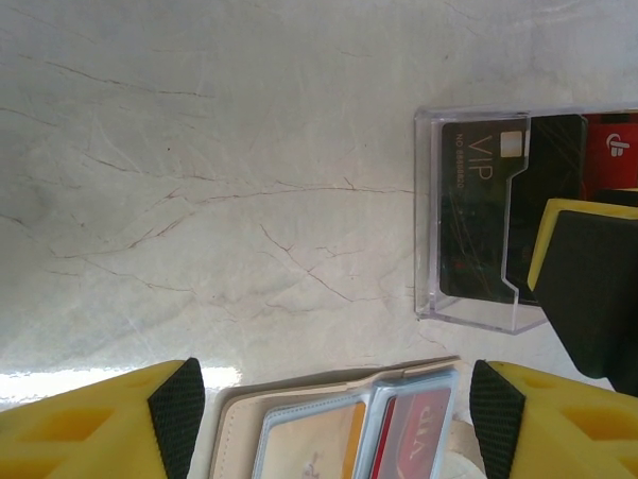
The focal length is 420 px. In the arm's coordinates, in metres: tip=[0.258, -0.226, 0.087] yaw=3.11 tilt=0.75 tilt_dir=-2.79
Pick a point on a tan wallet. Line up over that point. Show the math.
Tan wallet: pixel (317, 426)
Going straight down, the gripper lands at: (205, 297)
Offset right in the image ≈ 0.042 m
Offset up in the image ≈ -0.067 m
Image right, in the arm's axes = (cos(yaw), sin(yaw)) = (cos(3.11), sin(3.11)) = (-1.000, 0.032)
Image up, in the arm's axes = (-sin(yaw), cos(yaw)) = (-0.032, -1.000)
Move = offset right × image right + offset up × image up = 0.042 × (-1.000, 0.032) + (-0.067) × (-0.032, -1.000) = (-0.040, 0.068) m
Target = tip + move = (0.258, -0.226) + (-0.040, 0.068) = (0.218, -0.158) m
Distance to move = √((-0.040)² + 0.068²) = 0.079 m
Lined up before moving (within 0.02 m)? 0.079 ≥ 0.02, so no
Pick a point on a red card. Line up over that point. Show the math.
Red card: pixel (419, 437)
Going straight down, the gripper lands at: (205, 297)
Offset right in the image ≈ 0.109 m
Offset up in the image ≈ -0.105 m
Image right, in the arm's axes = (cos(yaw), sin(yaw)) = (cos(3.11), sin(3.11)) = (-1.000, 0.032)
Image up, in the arm's axes = (-sin(yaw), cos(yaw)) = (-0.032, -1.000)
Move = offset right × image right + offset up × image up = 0.109 × (-1.000, 0.032) + (-0.105) × (-0.032, -1.000) = (-0.106, 0.108) m
Target = tip + move = (0.258, -0.226) + (-0.106, 0.108) = (0.152, -0.118) m
Distance to move = √((-0.106)² + 0.108²) = 0.151 m
Lined up before moving (within 0.02 m)? 0.151 ≥ 0.02, so no
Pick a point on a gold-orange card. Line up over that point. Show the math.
Gold-orange card: pixel (308, 447)
Going straight down, the gripper lands at: (205, 297)
Offset right in the image ≈ 0.037 m
Offset up in the image ≈ -0.075 m
Image right, in the arm's axes = (cos(yaw), sin(yaw)) = (cos(3.11), sin(3.11)) = (-1.000, 0.032)
Image up, in the arm's axes = (-sin(yaw), cos(yaw)) = (-0.032, -1.000)
Move = offset right × image right + offset up × image up = 0.037 × (-1.000, 0.032) + (-0.075) × (-0.032, -1.000) = (-0.035, 0.076) m
Target = tip + move = (0.258, -0.226) + (-0.035, 0.076) = (0.223, -0.150) m
Distance to move = √((-0.035)² + 0.076²) = 0.084 m
Lined up before moving (within 0.02 m)? 0.084 ≥ 0.02, so no
